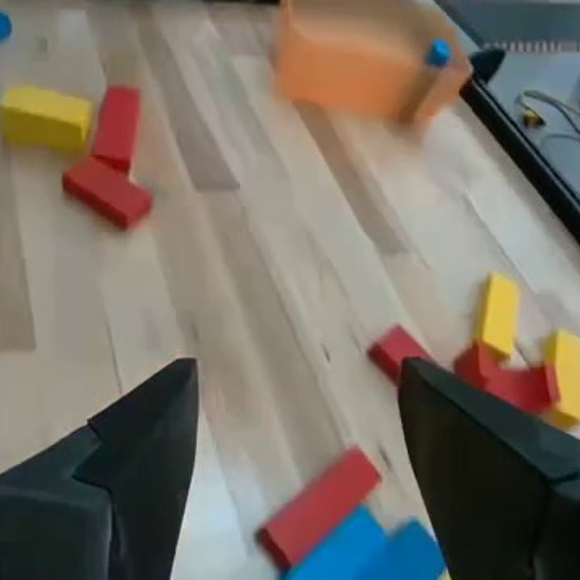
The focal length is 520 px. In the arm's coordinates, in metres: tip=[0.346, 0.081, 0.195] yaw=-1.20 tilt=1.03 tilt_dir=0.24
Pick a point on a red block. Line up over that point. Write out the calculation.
Red block: at (313, 514)
Spot straight below the gripper: (188, 564)
Offset right in the image ≈ 0.065 m
Offset up in the image ≈ 0.025 m
Image right, in the arm's axes = (cos(yaw), sin(yaw)) = (cos(-1.20), sin(-1.20)) = (0.362, -0.932)
Image up, in the arm's axes = (-sin(yaw), cos(yaw)) = (0.932, 0.362)
Move = offset right × image right + offset up × image up = 0.065 × (0.362, -0.932) + 0.025 × (0.932, 0.362) = (0.047, -0.052) m
Target = tip + move = (0.346, 0.081) + (0.047, -0.052) = (0.393, 0.029) m
Distance to move = √(0.047² + (-0.052)²) = 0.070 m
Lined up before moving (within 0.02 m)? 0.070 ≥ 0.02, so no
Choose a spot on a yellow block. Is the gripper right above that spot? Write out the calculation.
Yellow block: at (44, 118)
Spot straight below the gripper: (188, 564)
Offset right in the image ≈ -0.131 m
Offset up in the image ≈ 0.282 m
Image right, in the arm's axes = (cos(yaw), sin(yaw)) = (cos(-1.20), sin(-1.20)) = (0.362, -0.932)
Image up, in the arm's axes = (-sin(yaw), cos(yaw)) = (0.932, 0.362)
Move = offset right × image right + offset up × image up = -0.131 × (0.362, -0.932) + 0.282 × (0.932, 0.362) = (0.215, 0.224) m
Target = tip + move = (0.346, 0.081) + (0.215, 0.224) = (0.561, 0.305) m
Distance to move = √(0.215² + 0.224²) = 0.310 m
Lined up (within 0.02 m)? 0.310 ≥ 0.02, so no
